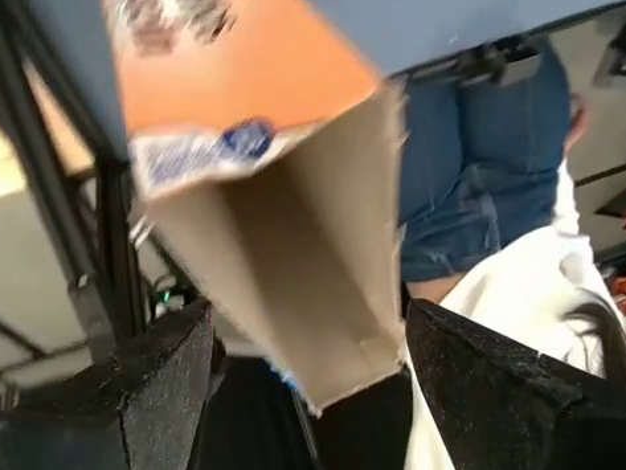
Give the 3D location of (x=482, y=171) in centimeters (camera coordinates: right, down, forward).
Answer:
(25.1, -9.5, 66.0)

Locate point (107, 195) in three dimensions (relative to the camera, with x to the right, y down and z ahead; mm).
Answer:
(-179, -35, 361)

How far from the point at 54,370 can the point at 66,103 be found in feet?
7.789

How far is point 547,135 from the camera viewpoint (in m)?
0.602

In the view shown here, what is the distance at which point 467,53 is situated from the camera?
1.539ft

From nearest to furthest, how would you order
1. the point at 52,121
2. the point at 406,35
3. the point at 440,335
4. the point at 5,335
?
the point at 440,335
the point at 52,121
the point at 406,35
the point at 5,335

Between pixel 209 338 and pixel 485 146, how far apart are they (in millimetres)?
625

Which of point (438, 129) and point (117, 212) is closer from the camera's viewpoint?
point (117, 212)

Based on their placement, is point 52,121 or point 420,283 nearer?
point 52,121

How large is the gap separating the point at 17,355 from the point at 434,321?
2.578 meters

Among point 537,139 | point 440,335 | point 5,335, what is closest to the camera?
point 440,335

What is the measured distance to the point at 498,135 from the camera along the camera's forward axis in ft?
2.007

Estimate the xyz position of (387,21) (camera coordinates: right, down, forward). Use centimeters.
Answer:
(7.0, -20.4, 41.7)

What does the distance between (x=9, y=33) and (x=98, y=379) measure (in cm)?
35.0

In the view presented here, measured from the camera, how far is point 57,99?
350 millimetres

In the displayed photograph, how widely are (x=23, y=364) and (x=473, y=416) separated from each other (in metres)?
2.675

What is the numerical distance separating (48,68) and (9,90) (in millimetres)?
35

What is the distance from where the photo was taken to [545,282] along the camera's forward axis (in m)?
0.690

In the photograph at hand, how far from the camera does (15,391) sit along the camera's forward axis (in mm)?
2144

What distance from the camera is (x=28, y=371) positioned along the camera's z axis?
84.86 inches

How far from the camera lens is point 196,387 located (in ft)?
0.261

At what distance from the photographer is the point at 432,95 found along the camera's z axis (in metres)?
0.596

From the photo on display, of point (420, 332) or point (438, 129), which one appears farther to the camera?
point (438, 129)
